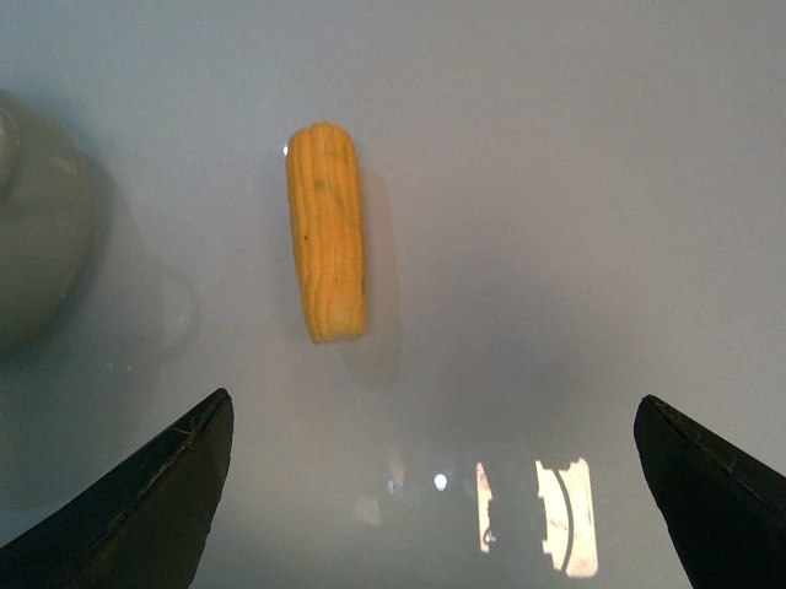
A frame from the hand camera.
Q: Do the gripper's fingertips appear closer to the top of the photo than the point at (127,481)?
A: yes
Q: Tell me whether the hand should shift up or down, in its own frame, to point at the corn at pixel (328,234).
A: down
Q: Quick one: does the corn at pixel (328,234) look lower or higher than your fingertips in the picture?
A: higher
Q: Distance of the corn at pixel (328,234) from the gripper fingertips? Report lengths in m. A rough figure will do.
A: 0.23 m
